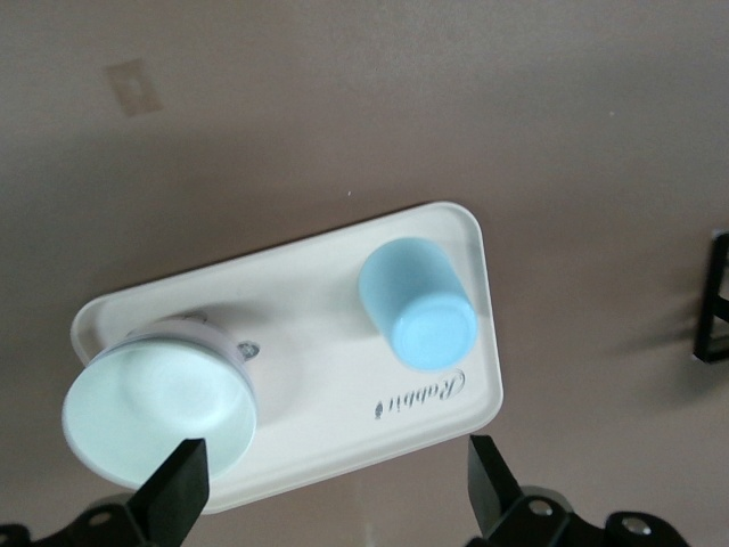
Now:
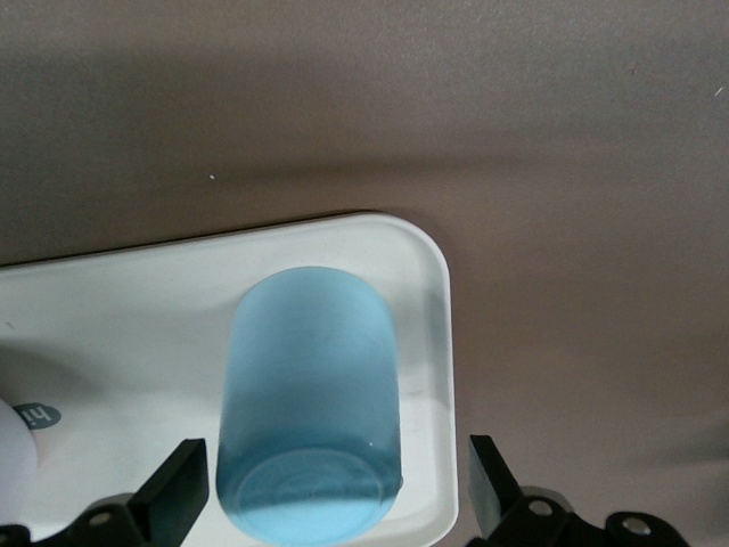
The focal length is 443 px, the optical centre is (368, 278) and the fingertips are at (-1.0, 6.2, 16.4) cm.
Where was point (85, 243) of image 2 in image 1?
[279, 239]
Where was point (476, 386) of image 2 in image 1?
[504, 306]
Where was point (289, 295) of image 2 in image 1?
[398, 251]
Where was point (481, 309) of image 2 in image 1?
[501, 251]
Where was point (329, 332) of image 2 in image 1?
[425, 261]
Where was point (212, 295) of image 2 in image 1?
[348, 261]
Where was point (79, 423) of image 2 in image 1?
[270, 354]
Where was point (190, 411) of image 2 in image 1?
[336, 338]
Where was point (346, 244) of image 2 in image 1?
[421, 222]
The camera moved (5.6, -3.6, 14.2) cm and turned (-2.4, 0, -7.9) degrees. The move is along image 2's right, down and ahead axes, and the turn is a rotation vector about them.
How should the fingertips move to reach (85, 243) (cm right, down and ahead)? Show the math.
Same point in image 1: (279, 239)
Lens distortion: small
Corrected for the turn = (279, 239) rotated by (2.4, 0, 7.9) degrees = (286, 208)
Shift in x = 286 - 85 = 201 px
Pixels from centre = 286 - 368 = -82 px
Depth = (focal length * move right - pixels from centre * move ahead) / shift = (443 * 5.6 - (-82) * 14.2) / 201 = (2480.8 - (-1164.4)) / 201 = 3645.2 / 201 = 18.1 cm
Right of the camera ~ -11.7 cm
Down from the camera ~ -1.5 cm
From the fingertips = (right, down, depth) - fingertips = (-11.7, -1.5, 18.1) - (-1.0, 6.2, 16.4) = (-10.7, -7.7, 1.7) cm
Would closing now pinch that exact spot? no
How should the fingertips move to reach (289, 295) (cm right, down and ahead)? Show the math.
Same point in image 1: (398, 251)
Lens distortion: small
Corrected for the turn = (398, 251) rotated by (2.4, 0, 7.9) degrees = (403, 237)
Shift in x = 403 - 289 = 114 px
Pixels from centre = 403 - 368 = 35 px
Depth = (focal length * move right - pixels from centre * move ahead) / shift = (443 * 5.6 - 35 * 14.2) / 114 = (2480.8 - 497) / 114 = 1983.8 / 114 = 17.4 cm
Right of the camera = (x - centre x) * depth / focal length = (289 - 368) * 17.4 / 443 = -3.1 cm
Down from the camera = (y - centre y) * depth / focal length = (295 - 278) * 17.4 / 443 = 0.7 cm
From the fingertips = (right, down, depth) - fingertips = (-3.1, 0.7, 17.4) - (-1.0, 6.2, 16.4) = (-2.1, -5.5, 1.0) cm
Would closing now pinch that exact spot? no
